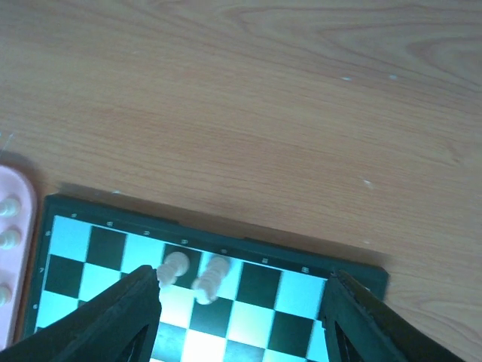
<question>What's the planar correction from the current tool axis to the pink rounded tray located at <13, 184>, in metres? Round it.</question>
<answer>left by 0.21m, down by 0.04m</answer>
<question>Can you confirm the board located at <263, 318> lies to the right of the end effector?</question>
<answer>yep</answer>
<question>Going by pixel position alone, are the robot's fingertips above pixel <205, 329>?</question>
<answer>yep</answer>
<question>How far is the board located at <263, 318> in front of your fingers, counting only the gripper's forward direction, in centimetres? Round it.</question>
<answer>9cm</answer>
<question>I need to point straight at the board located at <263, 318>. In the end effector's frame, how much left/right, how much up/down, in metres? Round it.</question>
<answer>right by 0.01m, down by 0.12m</answer>
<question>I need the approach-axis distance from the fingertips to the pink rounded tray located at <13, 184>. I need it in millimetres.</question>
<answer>156mm</answer>
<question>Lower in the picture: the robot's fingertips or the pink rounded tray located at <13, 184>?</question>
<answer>the robot's fingertips</answer>
